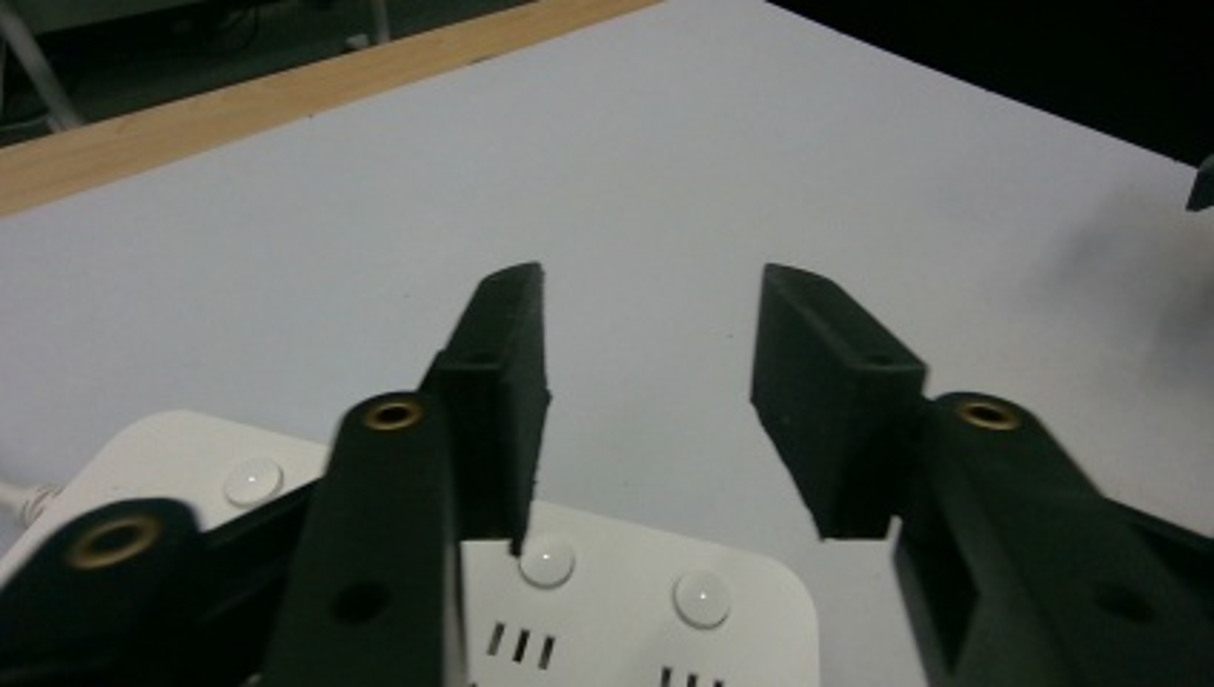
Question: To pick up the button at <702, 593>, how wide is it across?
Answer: 1.5 cm

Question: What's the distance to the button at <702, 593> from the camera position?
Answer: 16.2 cm

